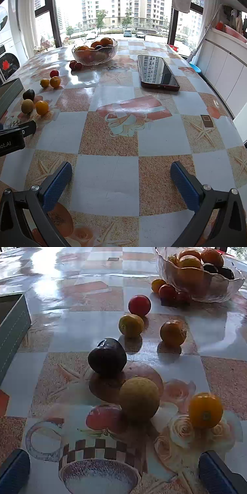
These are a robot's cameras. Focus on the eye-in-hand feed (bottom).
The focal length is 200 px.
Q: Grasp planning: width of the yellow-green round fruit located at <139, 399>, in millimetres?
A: It measures about 25 millimetres.
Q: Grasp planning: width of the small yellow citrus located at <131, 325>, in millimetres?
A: It measures about 21 millimetres.
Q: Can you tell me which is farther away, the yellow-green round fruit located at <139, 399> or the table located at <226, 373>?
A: The table lies farther out.
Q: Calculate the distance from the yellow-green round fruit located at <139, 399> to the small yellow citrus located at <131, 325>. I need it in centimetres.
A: ~7.7 centimetres
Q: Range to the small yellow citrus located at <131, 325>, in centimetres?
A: About 16.3 centimetres.
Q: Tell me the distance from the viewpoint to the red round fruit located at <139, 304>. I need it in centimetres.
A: Its depth is about 18.1 centimetres.
